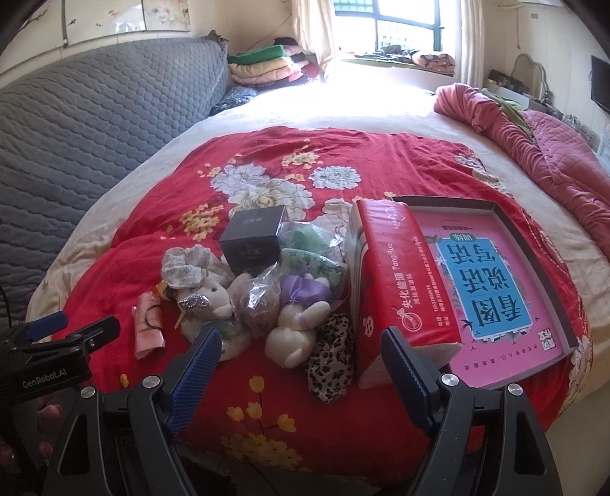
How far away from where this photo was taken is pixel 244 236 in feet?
0.924

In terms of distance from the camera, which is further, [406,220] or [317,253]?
[317,253]

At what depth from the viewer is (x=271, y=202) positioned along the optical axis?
442mm

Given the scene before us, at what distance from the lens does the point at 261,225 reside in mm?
294

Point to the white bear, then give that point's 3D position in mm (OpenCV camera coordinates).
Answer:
(298, 326), at (-6, 70, 213)

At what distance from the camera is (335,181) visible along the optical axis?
1.569 feet

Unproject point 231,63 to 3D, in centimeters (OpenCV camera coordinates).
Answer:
(-56.7, -146.5, 148.0)

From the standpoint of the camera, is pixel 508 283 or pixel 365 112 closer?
pixel 508 283

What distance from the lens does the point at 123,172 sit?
0.658 metres

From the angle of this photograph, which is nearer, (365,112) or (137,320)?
(137,320)

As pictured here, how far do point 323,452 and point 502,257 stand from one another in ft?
1.207

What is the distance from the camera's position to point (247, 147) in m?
0.640

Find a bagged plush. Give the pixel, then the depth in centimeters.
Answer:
(260,298), 21.3 centimeters

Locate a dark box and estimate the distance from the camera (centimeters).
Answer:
(254, 241), 27.9 centimeters

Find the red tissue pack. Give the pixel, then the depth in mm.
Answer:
[391,286], 184 mm

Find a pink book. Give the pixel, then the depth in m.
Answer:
(487, 286), 0.263 m

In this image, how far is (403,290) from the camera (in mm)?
181

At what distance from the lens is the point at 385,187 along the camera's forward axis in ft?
1.479

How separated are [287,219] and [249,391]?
218 mm

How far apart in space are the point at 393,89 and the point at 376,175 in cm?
147.2

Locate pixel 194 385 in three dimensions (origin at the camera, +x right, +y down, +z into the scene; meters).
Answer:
(-0.045, 0.054, 0.080)

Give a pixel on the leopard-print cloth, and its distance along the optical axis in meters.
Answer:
(332, 360), 0.196 meters

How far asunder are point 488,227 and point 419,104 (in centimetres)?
111.3
